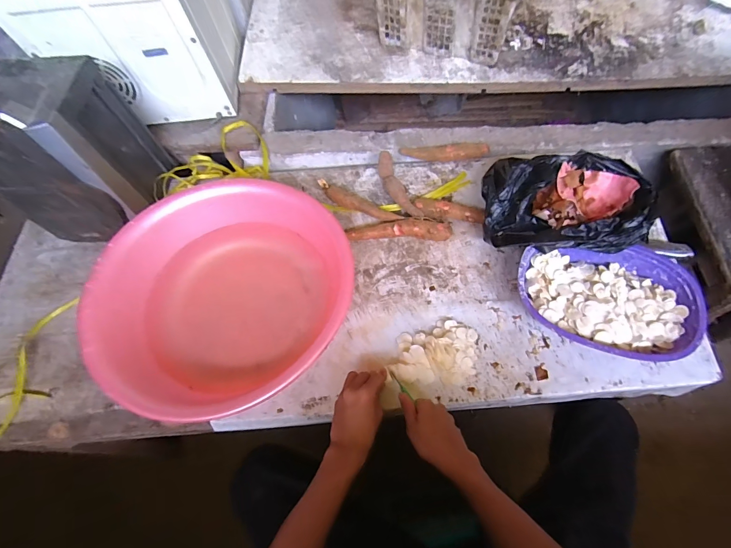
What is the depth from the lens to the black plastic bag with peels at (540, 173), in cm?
65.6
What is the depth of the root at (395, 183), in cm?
74.3
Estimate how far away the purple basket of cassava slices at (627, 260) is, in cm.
61.9
